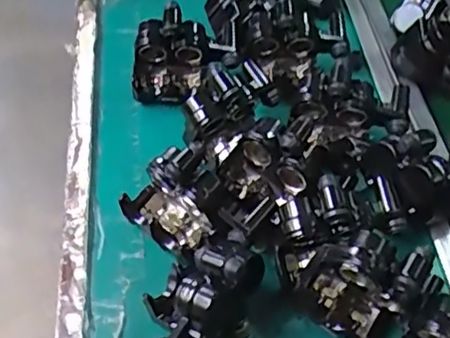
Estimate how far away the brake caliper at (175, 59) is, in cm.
53.5
